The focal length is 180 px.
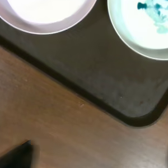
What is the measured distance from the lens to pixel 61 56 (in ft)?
1.030

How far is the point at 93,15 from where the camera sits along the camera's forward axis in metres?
0.308

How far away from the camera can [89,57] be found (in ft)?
1.024

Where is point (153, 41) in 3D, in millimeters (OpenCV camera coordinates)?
(120, -74, 304)

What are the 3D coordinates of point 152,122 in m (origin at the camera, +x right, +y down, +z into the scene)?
(0.121, 0.069, 0.313)

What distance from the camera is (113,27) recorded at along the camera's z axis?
0.287 m

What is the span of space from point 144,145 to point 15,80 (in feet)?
0.827

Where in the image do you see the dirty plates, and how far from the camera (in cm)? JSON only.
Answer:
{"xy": [164, 17], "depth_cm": 30.1}

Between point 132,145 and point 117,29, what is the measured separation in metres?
0.205

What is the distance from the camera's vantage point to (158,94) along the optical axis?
311 mm

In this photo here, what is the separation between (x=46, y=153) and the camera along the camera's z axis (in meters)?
0.325

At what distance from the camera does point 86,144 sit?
32.1 centimetres

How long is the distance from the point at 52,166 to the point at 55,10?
26.9 centimetres

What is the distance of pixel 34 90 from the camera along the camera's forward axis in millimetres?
320

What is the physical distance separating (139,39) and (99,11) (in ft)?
0.270
